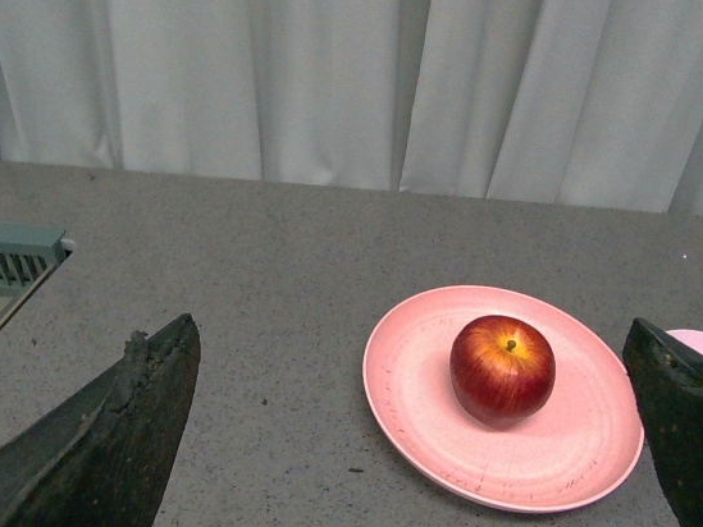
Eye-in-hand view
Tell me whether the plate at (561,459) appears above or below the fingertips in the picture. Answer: Below
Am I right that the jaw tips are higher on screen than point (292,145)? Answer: No
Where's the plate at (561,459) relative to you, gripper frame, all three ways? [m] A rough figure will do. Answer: Right: 0.14 meters, then down: 0.27 meters, then forward: 0.17 meters
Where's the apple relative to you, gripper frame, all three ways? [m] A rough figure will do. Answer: Right: 0.09 meters, then down: 0.20 meters, then forward: 0.20 meters
